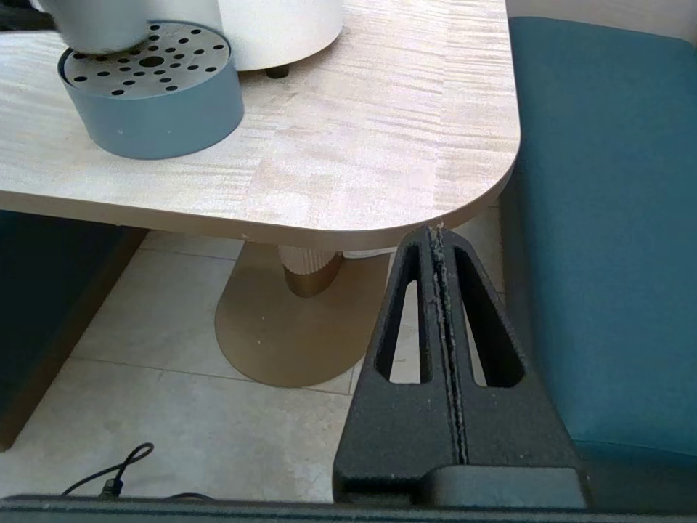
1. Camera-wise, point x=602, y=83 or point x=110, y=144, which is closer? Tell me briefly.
Point x=110, y=144 is closest.
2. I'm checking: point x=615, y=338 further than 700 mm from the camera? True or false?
False
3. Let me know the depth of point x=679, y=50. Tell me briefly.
Roughly 1064 mm.
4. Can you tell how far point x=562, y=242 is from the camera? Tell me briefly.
Depth: 680 mm.
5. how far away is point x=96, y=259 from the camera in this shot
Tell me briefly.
Approximately 1117 mm.
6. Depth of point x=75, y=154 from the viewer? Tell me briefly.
347 mm or so.
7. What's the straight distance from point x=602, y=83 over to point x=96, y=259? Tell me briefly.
approx 1208 mm
